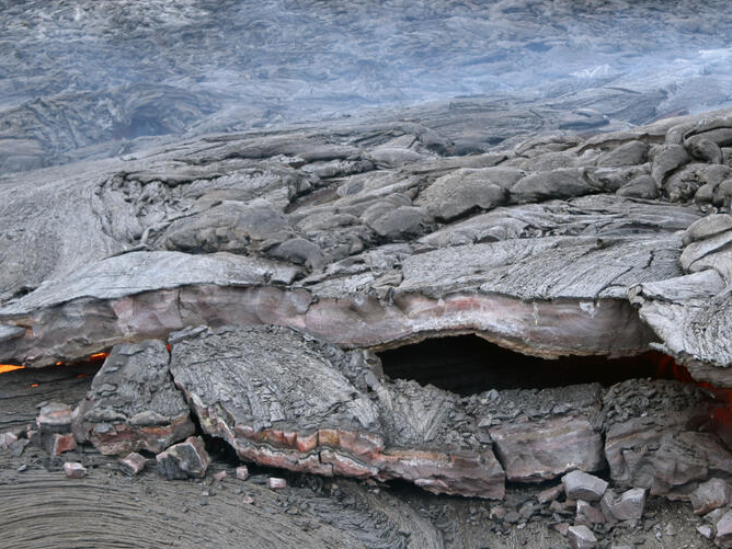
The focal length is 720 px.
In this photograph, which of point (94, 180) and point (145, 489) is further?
point (94, 180)

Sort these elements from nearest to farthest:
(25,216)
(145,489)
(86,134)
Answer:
(145,489)
(25,216)
(86,134)

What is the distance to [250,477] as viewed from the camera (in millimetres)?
4530

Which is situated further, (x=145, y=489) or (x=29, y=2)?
(x=29, y=2)

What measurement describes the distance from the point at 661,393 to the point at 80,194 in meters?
6.21

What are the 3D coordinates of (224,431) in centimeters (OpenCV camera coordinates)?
(-86, 96, 454)

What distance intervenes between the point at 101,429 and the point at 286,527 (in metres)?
1.38

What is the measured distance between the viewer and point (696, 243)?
4326 millimetres

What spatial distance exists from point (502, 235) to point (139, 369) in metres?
2.69

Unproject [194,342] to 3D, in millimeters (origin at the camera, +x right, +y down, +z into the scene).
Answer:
(-1145, 453, 4963)

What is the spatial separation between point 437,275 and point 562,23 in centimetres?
1210

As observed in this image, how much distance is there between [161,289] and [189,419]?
972 mm

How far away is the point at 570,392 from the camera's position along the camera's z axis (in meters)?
4.44

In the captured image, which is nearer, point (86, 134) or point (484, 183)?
point (484, 183)

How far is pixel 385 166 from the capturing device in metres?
7.98

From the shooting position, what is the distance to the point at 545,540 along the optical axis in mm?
3947

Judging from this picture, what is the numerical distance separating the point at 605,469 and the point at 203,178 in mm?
5285

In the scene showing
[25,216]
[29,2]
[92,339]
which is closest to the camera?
[92,339]

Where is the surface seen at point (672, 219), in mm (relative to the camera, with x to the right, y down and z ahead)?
(2281, -410, 5170)

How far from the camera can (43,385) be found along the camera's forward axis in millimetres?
5462

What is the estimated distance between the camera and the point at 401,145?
8.88 metres

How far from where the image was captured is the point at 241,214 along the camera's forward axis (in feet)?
19.3

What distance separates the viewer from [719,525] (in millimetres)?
3659
